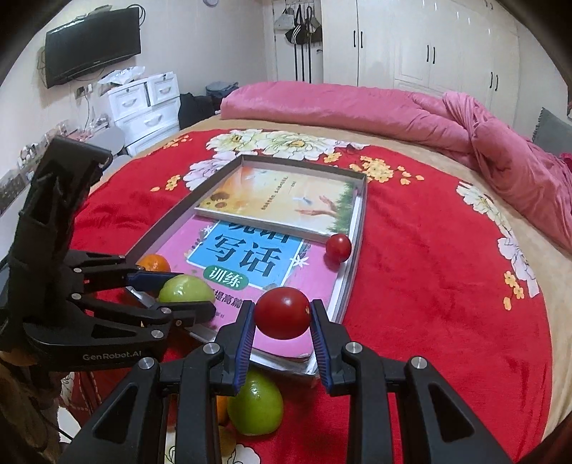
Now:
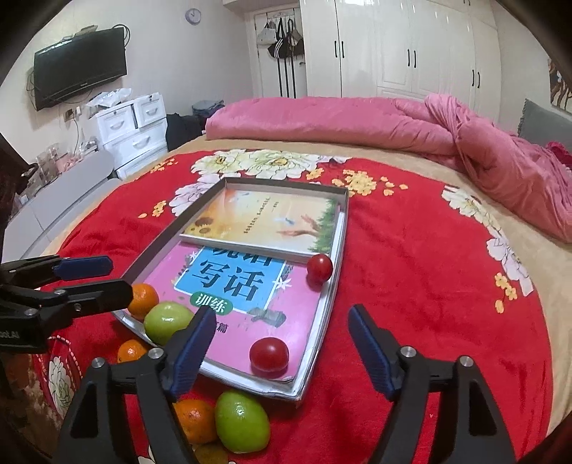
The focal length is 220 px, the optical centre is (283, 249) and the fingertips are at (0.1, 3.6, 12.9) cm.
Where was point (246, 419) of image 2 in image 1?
[261, 398]
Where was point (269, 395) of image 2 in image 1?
[285, 373]
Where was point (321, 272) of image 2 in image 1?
[340, 251]
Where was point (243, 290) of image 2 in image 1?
[260, 265]
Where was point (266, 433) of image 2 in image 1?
[279, 414]
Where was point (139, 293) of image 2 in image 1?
[151, 264]
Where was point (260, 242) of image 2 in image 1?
[278, 219]
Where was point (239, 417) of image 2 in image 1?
[254, 397]
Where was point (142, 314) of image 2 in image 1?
[154, 286]
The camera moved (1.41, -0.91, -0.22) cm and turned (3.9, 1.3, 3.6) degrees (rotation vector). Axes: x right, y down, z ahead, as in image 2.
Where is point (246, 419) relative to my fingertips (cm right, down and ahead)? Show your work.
Same point in image 1: (261, 398)
Lens distortion: too large to triangulate
Estimated depth ~ 11.3 cm
Right of the camera ~ -2.5 cm
Down from the camera ~ 11.3 cm
From the fingertips = (right, down, depth) - fingertips = (-2.5, 11.3, 11.3) - (0.1, 3.6, 12.9) = (-2.6, 7.7, -1.6) cm
Is that point where the fingertips would close? no
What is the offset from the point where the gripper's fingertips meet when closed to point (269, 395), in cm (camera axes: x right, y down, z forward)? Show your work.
Same point in image 1: (285, 373)
Lens distortion: too large to triangulate
Estimated depth ~ 12.1 cm
Right of the camera ~ -1.0 cm
Down from the camera ~ 9.5 cm
From the fingertips = (right, down, depth) - fingertips = (-1.0, 9.5, 12.1) - (0.1, 3.6, 12.9) = (-1.1, 5.9, -0.8) cm
Is that point where the fingertips would close? no
